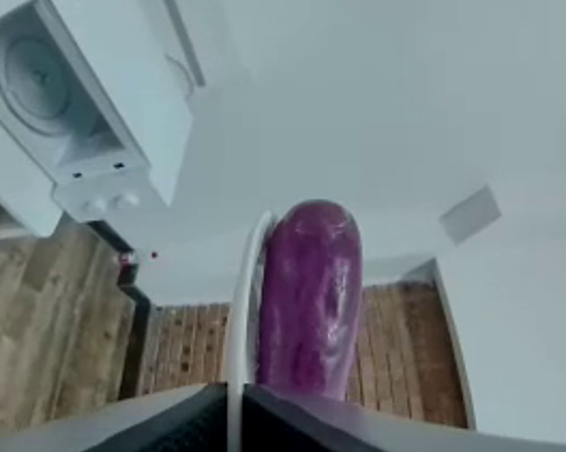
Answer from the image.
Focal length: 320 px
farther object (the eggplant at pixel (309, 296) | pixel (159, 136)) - pixel (159, 136)
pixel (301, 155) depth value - 99 centimeters
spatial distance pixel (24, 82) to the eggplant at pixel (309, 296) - 66 centimeters
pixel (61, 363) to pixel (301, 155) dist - 112 centimeters
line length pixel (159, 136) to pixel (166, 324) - 112 centimeters
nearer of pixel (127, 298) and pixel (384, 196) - pixel (384, 196)
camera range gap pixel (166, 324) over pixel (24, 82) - 97 centimeters
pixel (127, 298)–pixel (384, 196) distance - 123 centimeters
